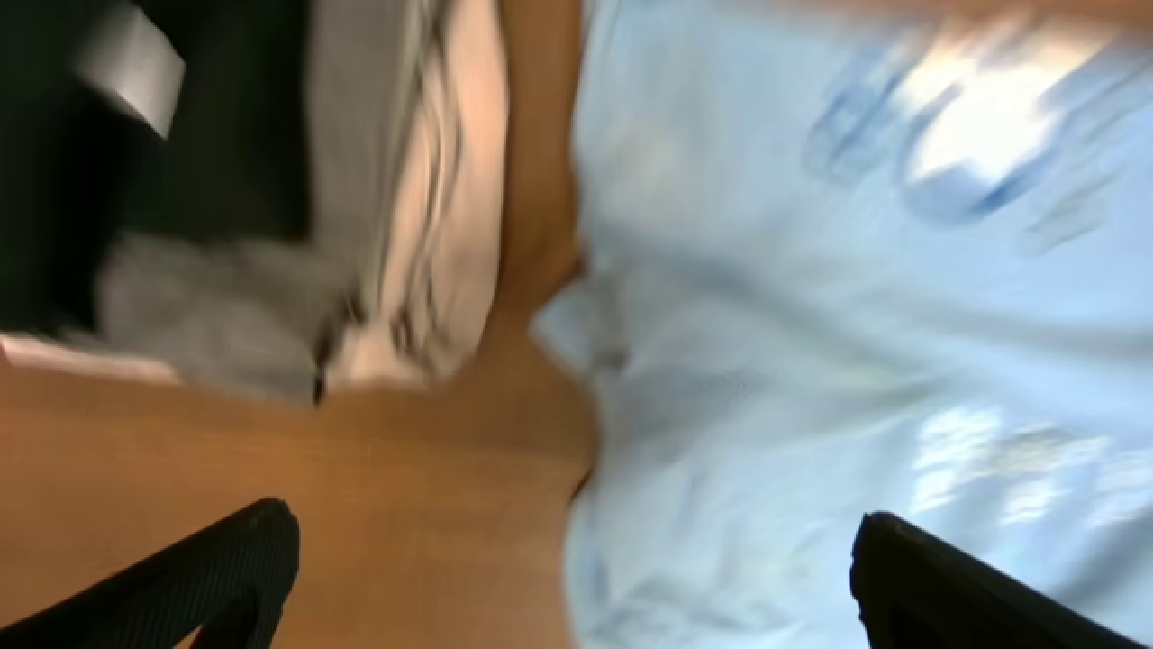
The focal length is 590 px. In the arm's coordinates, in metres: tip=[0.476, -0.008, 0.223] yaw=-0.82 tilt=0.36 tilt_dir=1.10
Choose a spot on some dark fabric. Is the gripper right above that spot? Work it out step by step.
Dark fabric: pixel (98, 181)
Spot straight below the gripper: (629, 342)
Error right in the image ≈ -0.171 m
Error up in the image ≈ 0.067 m
Image right, in the arm's axes = (cos(yaw), sin(yaw)) = (cos(-0.82), sin(-0.82)) = (0.682, -0.731)
Image up, in the arm's axes = (-sin(yaw), cos(yaw)) = (0.731, 0.682)
Move = error right × image right + error up × image up = -0.171 × (0.682, -0.731) + 0.067 × (0.731, 0.682) = (-0.068, 0.171) m
Goal = tip + move = (0.476, -0.008) + (-0.068, 0.171) = (0.408, 0.163) m
Distance to move = √((-0.068)² + 0.171²) = 0.184 m
Lined up (within 0.02 m)? 0.184 ≥ 0.02, so no
